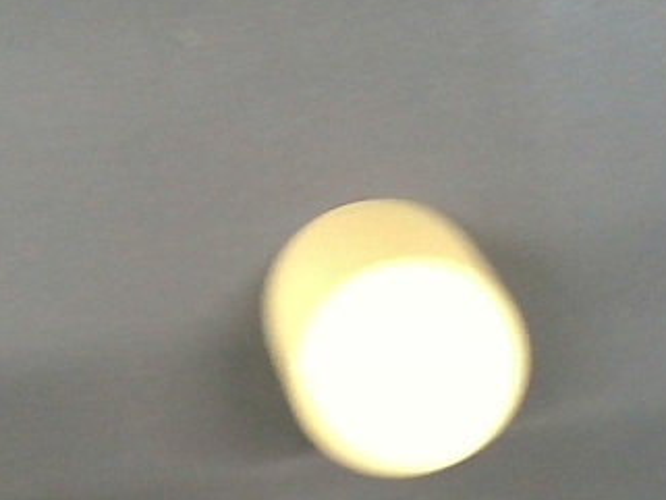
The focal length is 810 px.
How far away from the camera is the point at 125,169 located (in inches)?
10.43

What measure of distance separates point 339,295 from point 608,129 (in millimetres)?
134

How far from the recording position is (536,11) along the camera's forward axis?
27.3cm

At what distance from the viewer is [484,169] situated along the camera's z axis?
278 millimetres

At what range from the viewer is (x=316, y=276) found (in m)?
0.217

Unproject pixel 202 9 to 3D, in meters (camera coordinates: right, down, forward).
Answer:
(-0.042, -0.077, 0.261)

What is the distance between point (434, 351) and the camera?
0.637ft

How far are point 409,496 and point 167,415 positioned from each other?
9.3cm

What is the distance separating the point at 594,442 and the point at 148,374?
0.163 meters

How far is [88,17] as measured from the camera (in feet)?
0.845

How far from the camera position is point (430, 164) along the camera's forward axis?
276mm

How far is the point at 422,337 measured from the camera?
19.3 cm

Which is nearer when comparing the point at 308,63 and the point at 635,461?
the point at 308,63

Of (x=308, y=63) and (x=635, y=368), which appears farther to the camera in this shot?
(x=635, y=368)

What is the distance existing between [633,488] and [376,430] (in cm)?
15.0

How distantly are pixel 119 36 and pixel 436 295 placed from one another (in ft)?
0.457

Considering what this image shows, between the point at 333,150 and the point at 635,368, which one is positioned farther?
the point at 635,368

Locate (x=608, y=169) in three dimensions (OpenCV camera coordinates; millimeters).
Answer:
(93, -27, 282)

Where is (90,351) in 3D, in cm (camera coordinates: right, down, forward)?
(-8.4, 3.5, 27.1)

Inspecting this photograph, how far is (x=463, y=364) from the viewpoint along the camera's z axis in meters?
0.196

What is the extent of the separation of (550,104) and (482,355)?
115mm
